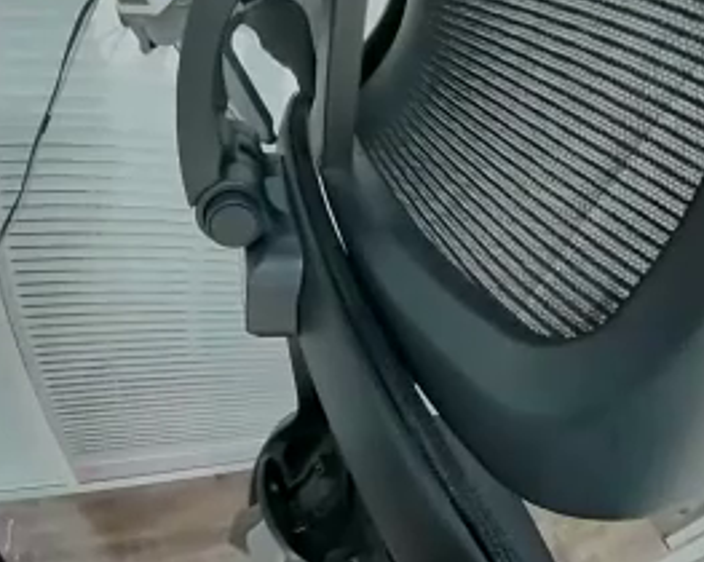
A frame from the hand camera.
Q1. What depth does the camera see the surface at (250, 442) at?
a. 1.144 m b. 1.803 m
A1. a

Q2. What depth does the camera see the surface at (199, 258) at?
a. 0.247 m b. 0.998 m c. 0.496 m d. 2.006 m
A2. b

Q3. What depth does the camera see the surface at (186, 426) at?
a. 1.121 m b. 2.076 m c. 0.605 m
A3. a

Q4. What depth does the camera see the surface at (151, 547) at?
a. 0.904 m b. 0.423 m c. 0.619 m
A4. a

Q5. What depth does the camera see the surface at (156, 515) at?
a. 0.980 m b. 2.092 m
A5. a

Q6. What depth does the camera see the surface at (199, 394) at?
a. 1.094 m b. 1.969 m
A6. a

